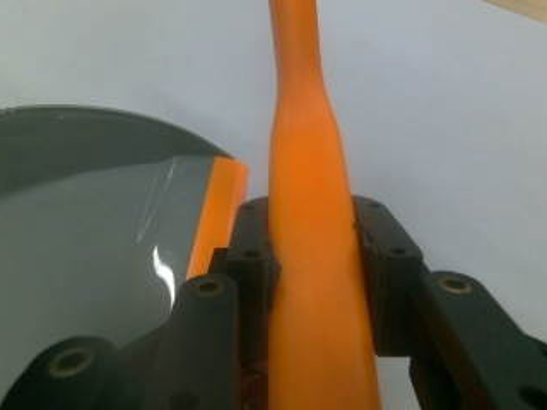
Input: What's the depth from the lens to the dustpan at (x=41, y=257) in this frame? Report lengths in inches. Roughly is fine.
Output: 6 in
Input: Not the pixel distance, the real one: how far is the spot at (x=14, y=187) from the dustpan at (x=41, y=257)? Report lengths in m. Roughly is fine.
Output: 0.04 m
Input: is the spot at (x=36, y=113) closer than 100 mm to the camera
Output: Nope
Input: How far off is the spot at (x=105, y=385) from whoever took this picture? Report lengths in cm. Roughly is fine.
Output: 5 cm
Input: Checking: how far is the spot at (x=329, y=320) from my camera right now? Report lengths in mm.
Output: 76 mm
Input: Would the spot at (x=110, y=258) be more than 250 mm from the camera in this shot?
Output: Nope
